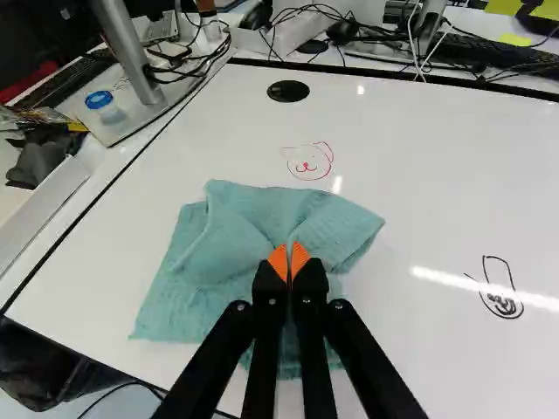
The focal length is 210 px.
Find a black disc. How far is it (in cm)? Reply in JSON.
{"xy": [286, 91], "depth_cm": 42.2}
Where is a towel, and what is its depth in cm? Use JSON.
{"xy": [224, 235], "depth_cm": 20.1}
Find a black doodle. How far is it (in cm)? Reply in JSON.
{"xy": [509, 309], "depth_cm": 19.8}
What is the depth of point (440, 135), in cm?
33.8
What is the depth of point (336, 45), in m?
0.527
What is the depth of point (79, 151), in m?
0.421
